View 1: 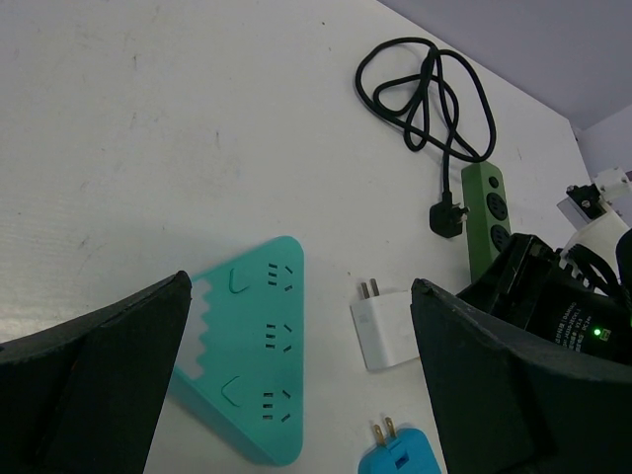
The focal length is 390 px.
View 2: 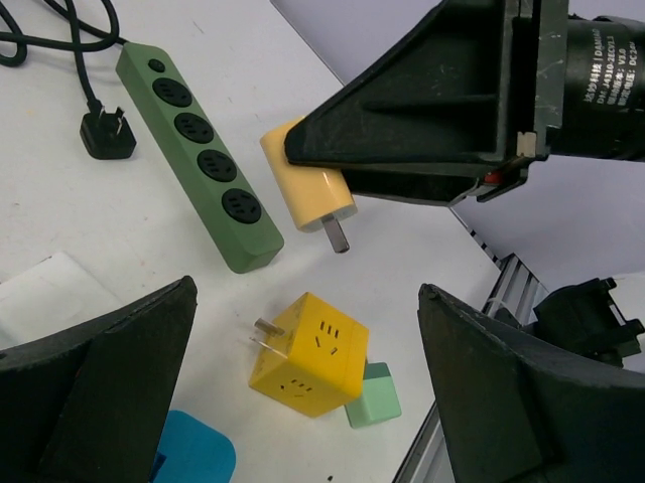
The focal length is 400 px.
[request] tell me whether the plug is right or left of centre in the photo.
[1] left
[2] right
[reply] [1]
